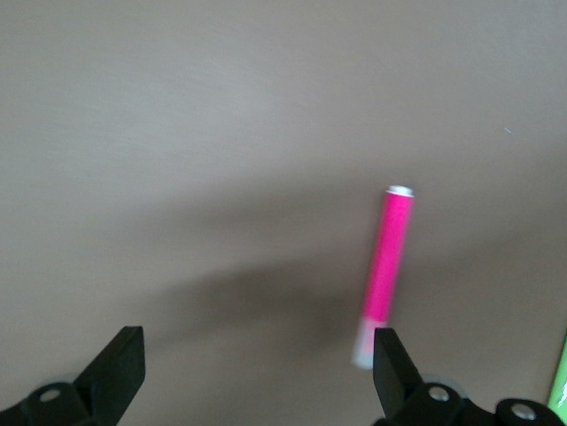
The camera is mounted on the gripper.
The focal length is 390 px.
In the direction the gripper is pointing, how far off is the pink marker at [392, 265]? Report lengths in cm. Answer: About 12.0 cm, forward only.
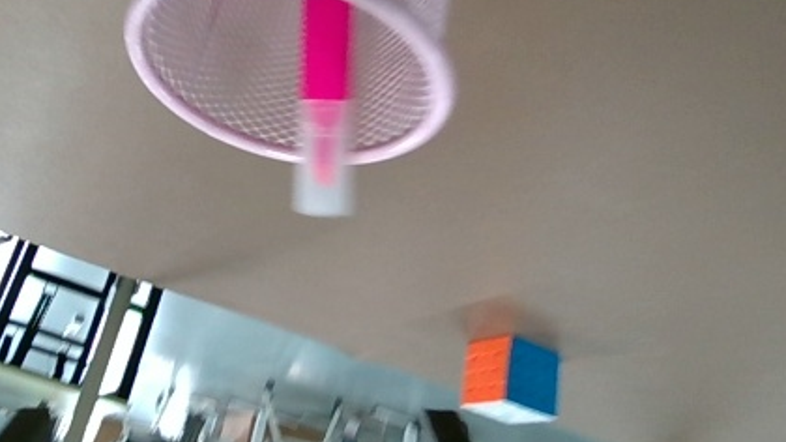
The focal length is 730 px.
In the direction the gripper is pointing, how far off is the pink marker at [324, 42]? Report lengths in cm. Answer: About 7.3 cm, forward only.
